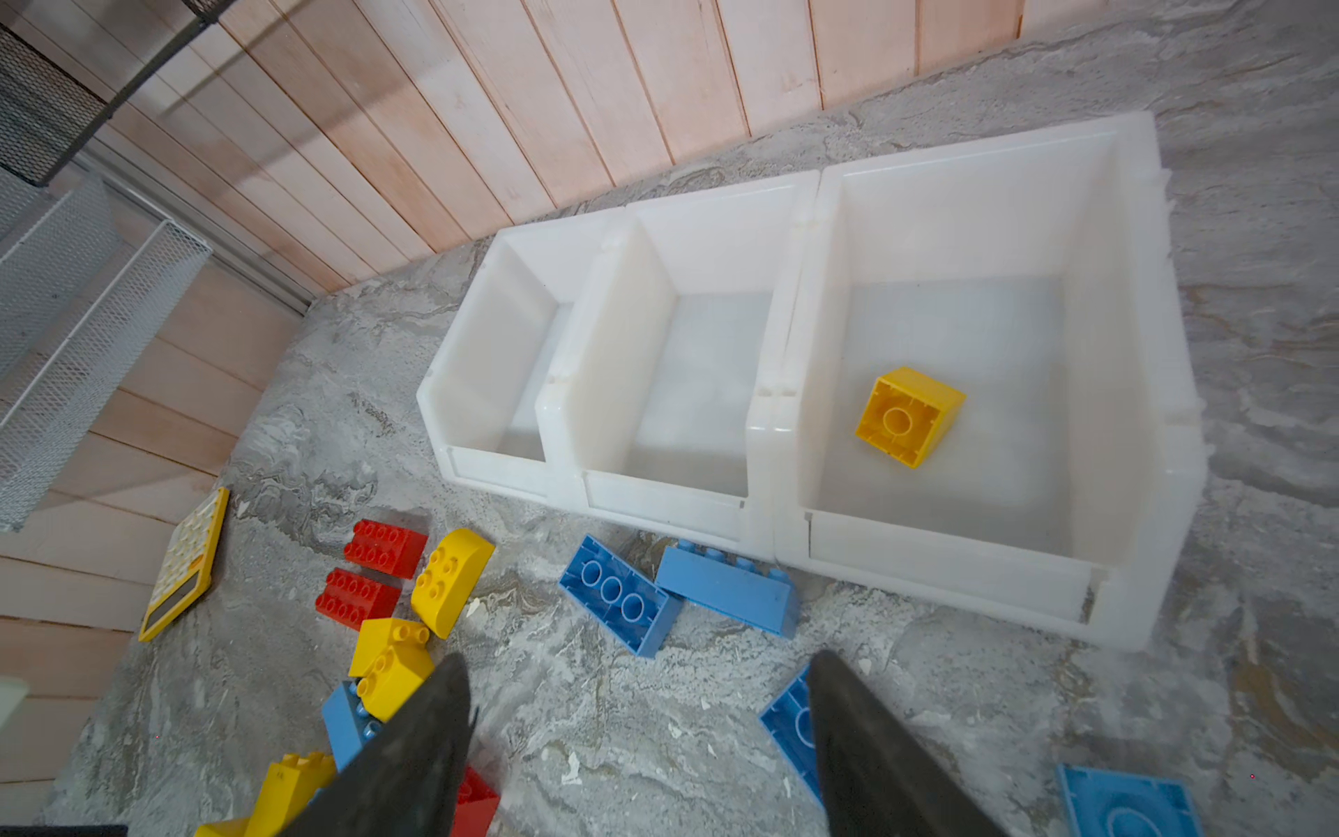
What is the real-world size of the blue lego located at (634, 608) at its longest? Roughly 6.9cm.
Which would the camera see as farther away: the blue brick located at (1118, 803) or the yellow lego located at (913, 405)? The yellow lego.
